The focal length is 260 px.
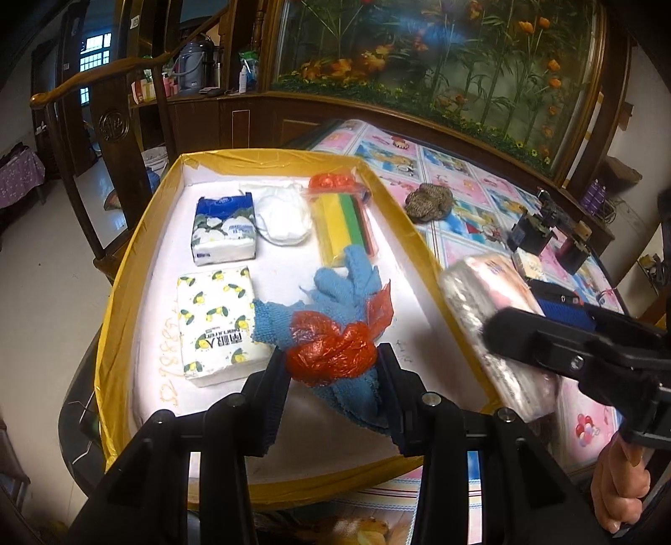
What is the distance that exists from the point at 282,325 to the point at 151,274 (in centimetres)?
14.7

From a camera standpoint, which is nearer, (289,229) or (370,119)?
(289,229)

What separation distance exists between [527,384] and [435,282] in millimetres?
129

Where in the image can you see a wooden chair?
[110, 125]

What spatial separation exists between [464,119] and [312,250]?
1.395 metres

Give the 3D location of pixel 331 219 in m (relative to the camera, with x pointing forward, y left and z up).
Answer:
(0.229, 0.004, 0.057)

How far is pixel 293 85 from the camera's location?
1.105 m

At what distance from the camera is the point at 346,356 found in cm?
10.4

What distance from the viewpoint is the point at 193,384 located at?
0.444 ft

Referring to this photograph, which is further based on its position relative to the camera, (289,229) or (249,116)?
(249,116)

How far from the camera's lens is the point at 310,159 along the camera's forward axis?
29.6 centimetres

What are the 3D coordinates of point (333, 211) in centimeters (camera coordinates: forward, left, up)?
(23.6, 0.1, 6.7)

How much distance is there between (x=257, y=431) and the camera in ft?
0.224

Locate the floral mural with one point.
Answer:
[440, 55]

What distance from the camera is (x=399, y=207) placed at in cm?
24.1

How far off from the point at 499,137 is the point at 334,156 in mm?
1369

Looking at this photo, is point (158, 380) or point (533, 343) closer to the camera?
point (533, 343)

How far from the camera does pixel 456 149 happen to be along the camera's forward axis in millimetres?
1117

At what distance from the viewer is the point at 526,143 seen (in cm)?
103.6
